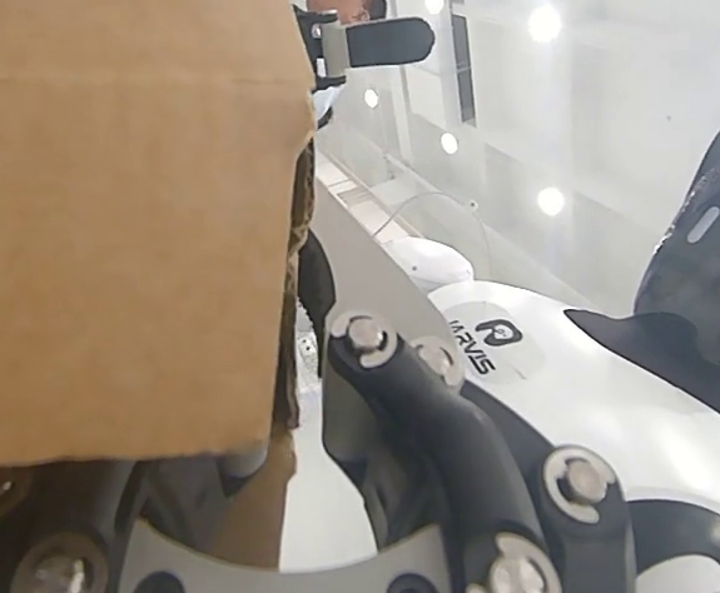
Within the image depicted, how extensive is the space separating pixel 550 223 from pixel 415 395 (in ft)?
19.55

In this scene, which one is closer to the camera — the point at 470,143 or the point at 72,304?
the point at 72,304

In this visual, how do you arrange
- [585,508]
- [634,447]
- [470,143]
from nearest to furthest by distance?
[585,508] < [634,447] < [470,143]

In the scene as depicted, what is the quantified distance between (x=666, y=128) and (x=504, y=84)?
1.48 metres

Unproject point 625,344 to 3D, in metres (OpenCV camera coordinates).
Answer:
(0.219, 0.038, 0.534)

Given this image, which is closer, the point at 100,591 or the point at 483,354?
the point at 100,591

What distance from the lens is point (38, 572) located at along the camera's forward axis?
2.42 inches

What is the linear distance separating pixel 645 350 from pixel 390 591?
1.720 ft

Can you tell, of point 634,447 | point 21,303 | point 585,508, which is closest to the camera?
point 21,303

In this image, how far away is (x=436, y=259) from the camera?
27.83 inches

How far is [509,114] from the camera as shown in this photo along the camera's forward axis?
218.92 inches

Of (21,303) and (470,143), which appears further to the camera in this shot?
(470,143)

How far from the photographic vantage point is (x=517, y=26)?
198.62 inches

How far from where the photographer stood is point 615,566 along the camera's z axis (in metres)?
0.08

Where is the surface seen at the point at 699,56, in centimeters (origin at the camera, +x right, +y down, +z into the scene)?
(238.6, -165.8, 415.1)

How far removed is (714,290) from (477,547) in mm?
538

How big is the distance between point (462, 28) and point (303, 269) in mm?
6071

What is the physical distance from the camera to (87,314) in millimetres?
60

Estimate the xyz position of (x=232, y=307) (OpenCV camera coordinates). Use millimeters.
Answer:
(-14, 1, 64)

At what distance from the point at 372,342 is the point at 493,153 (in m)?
6.19

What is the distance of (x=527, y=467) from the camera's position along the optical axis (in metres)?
0.08

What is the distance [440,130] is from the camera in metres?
6.40

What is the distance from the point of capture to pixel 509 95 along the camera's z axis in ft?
17.87
